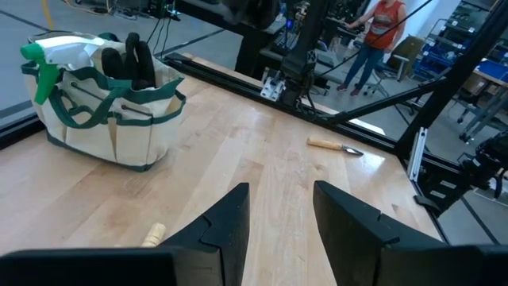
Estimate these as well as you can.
- gripper move toward the green spray bottle at pixel 48,54: 0.229 m to the left, 0.054 m up, 0.186 m forward.
